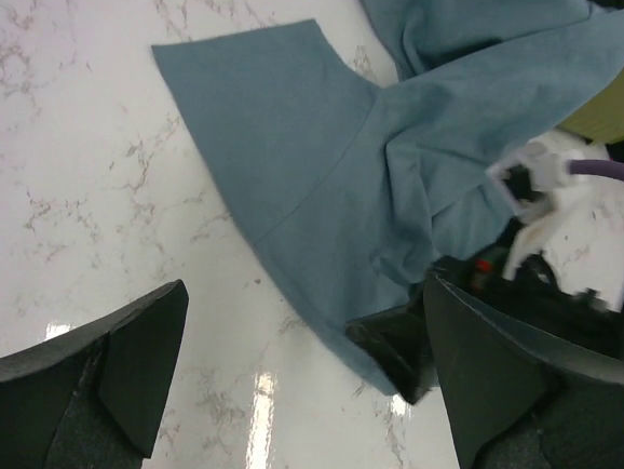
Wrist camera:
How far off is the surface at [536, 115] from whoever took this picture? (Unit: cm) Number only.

43

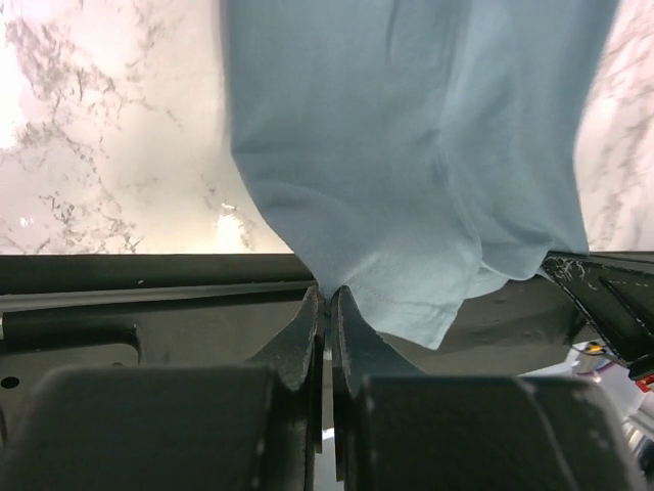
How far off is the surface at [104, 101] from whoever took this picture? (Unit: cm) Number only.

15

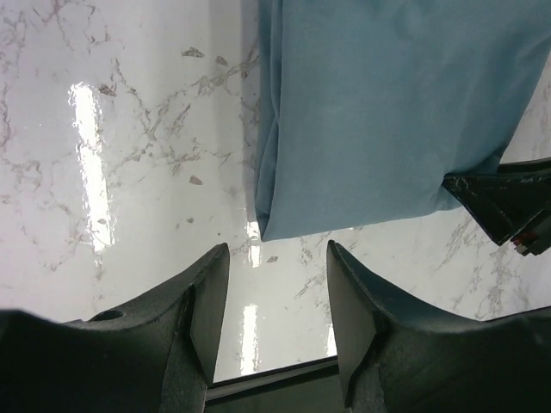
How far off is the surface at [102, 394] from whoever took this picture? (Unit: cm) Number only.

5

